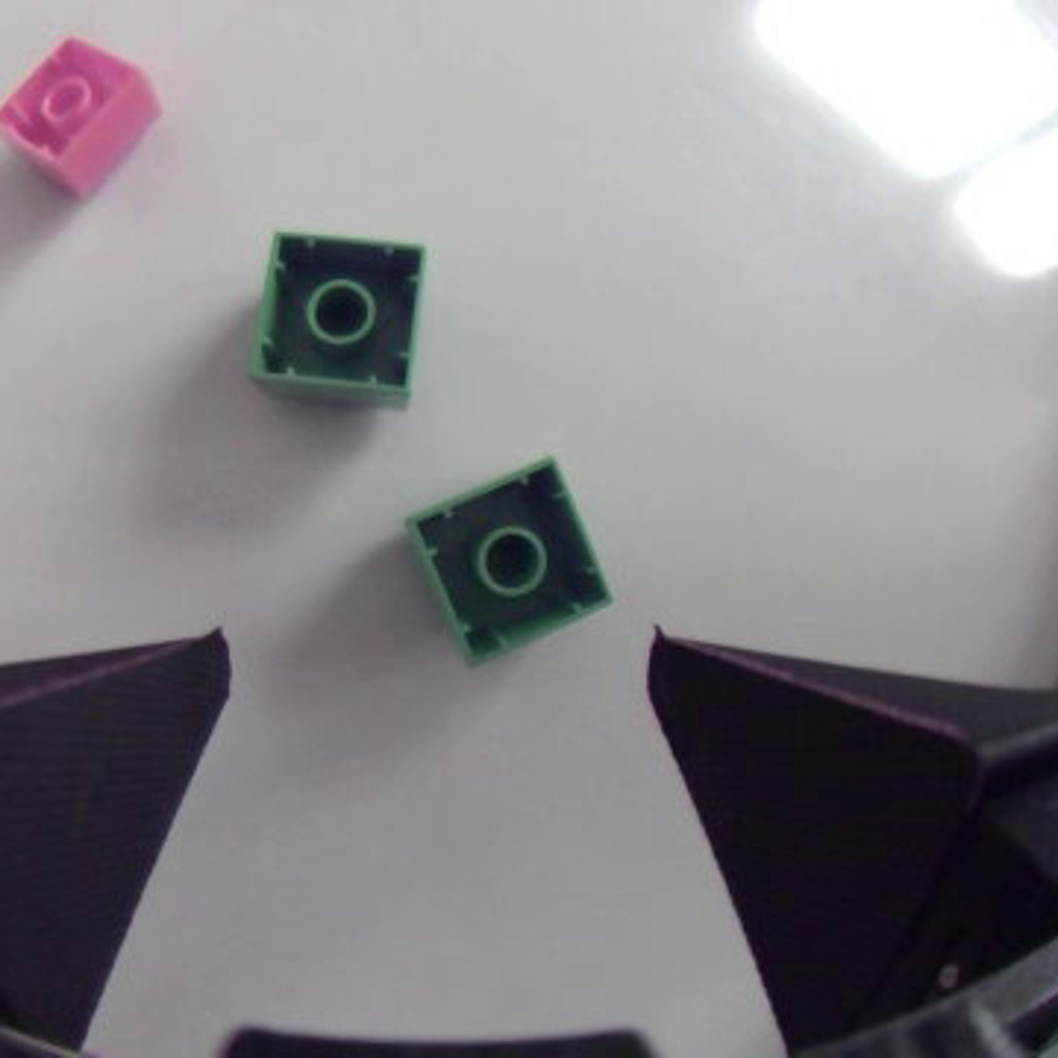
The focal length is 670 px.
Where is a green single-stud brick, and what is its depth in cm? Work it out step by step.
Location: (501, 542)
Endpoints: (435, 594), (584, 529)
Apparent size = √((584 - 435)² + (594 - 529)²) = 163 px
Physical size ≈ 3.2 cm
Distance from the camera = focal length × physical size / apparent size = 670 × 3.2 / 163 = 13.2 cm
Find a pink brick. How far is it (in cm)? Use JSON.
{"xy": [74, 119], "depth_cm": 12.7}
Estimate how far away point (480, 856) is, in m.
0.143
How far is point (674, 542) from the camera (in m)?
0.152
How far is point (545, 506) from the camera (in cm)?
13.2
